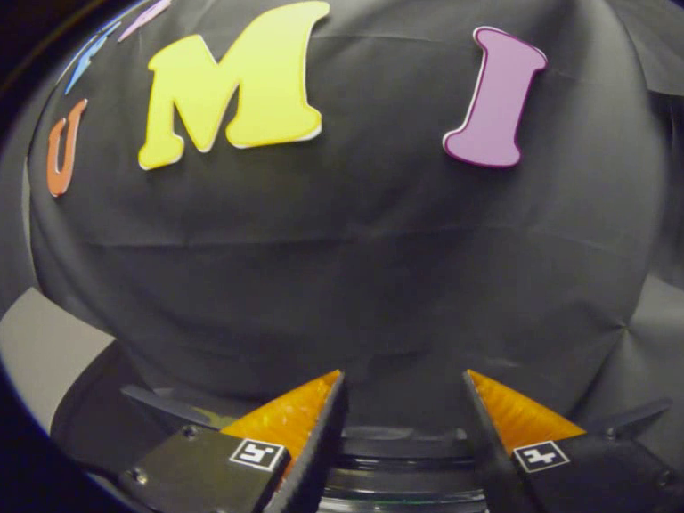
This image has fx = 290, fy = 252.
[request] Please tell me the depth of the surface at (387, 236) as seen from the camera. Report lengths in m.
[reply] 0.428 m
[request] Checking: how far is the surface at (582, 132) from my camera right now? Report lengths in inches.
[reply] 11.1 in
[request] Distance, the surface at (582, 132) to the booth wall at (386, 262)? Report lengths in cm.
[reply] 40.6 cm
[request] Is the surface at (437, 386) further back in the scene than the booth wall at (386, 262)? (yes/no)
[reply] Yes
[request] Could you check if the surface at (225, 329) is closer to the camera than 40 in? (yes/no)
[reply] Yes
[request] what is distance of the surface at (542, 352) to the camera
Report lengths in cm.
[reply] 42.5 cm
